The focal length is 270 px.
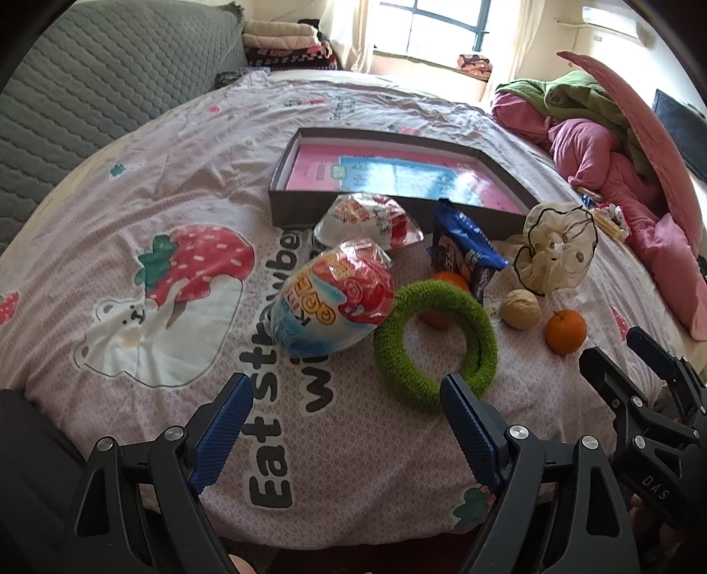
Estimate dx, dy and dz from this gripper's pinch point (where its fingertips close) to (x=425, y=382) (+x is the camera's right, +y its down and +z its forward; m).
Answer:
(0.039, 0.006, 0.001)

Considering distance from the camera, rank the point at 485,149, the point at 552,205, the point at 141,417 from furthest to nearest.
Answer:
the point at 485,149 > the point at 552,205 > the point at 141,417

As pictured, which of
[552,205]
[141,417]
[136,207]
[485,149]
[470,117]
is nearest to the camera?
[141,417]

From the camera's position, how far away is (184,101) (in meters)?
0.685

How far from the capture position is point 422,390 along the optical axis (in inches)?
5.11

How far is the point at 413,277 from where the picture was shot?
20.5cm

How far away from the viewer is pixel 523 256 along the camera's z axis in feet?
0.674

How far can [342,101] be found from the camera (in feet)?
1.845

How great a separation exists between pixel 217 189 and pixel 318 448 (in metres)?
0.288

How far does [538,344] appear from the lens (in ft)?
0.590

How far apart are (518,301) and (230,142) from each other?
0.429 meters

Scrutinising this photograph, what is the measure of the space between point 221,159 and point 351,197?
0.249 metres

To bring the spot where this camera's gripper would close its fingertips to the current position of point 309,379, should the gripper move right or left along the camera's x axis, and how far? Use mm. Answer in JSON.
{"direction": "left", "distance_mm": 22}

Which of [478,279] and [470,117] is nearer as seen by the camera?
[478,279]

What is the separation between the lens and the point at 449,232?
17.4 centimetres

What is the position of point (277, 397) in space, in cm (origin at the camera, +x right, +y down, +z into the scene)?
(-3.9, 5.2, 14.0)

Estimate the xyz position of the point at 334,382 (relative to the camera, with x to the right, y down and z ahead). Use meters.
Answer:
(-0.008, 0.045, 0.150)

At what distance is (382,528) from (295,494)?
51 millimetres

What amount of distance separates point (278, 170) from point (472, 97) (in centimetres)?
319.0

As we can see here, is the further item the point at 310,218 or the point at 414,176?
the point at 414,176

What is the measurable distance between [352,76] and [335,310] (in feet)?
5.099

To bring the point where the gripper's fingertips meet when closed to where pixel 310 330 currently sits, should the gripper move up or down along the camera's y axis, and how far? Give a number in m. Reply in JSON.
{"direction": "up", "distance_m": 0.021}

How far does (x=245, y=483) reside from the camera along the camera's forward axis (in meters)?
0.115

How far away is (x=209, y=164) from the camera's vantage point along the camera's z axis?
29.1 centimetres

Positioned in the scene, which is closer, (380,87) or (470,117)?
(470,117)

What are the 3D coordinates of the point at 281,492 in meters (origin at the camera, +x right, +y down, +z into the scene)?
(-0.036, 0.100, 0.115)

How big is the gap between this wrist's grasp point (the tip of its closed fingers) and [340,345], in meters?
0.015
